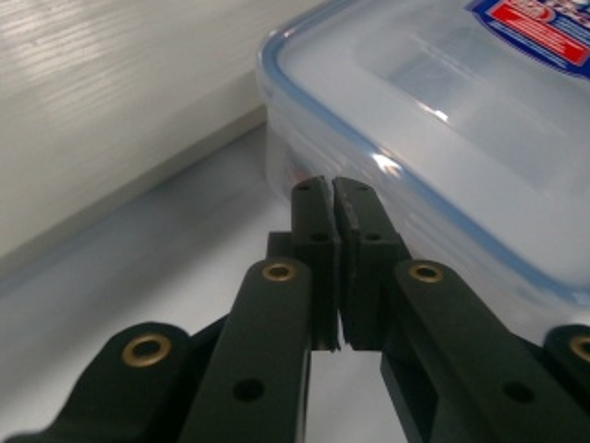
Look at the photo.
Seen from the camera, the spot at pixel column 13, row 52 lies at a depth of 19 cm.
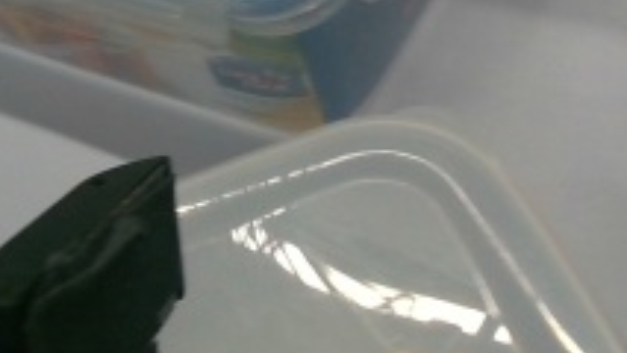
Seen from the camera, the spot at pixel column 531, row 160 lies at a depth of 19 cm.
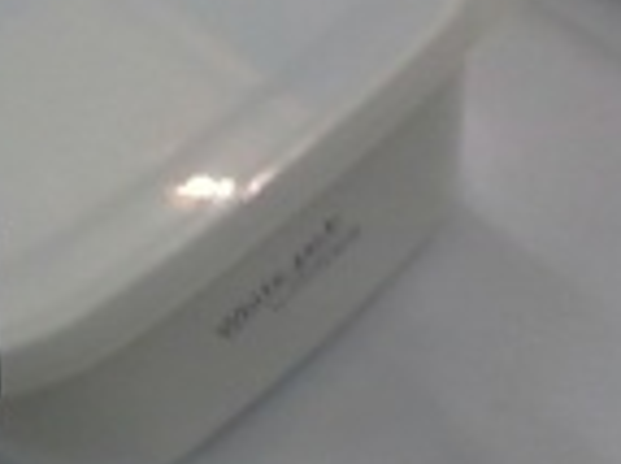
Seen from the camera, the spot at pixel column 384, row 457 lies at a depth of 17 cm.
